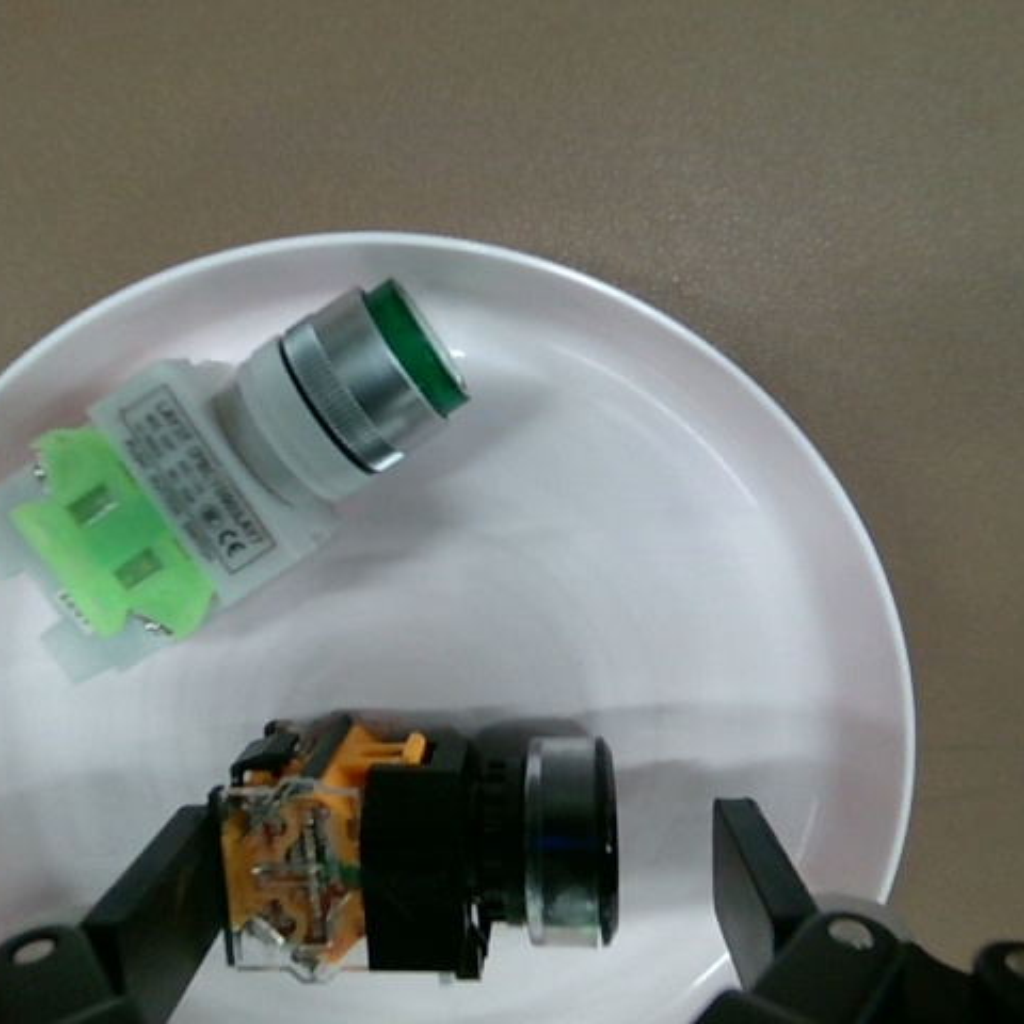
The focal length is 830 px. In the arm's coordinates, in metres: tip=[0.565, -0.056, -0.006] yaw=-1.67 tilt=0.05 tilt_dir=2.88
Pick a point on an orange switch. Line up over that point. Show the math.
Orange switch: at (414, 852)
Where the gripper would land: (468, 815)
Offset right in the image ≈ -0.007 m
Offset up in the image ≈ 0.010 m (measured parallel to the ground, though from here the point appears below the landing spot)
Image right, in the arm's axes = (cos(yaw), sin(yaw)) = (cos(-1.67), sin(-1.67)) = (-0.099, -0.995)
Image up, in the arm's axes = (-sin(yaw), cos(yaw)) = (0.995, -0.099)
Move = offset right * image right + offset up * image up = -0.007 * (-0.099, -0.995) + 0.010 * (0.995, -0.099) = (0.011, 0.006) m
Target = tip + move = (0.565, -0.056) + (0.011, 0.006) = (0.576, -0.050) m
Length of the move = sqrt(0.011^2 + 0.006^2) = 0.013 m
Lined up already (within 0.02 m)? 0.013 < 0.02, so yes
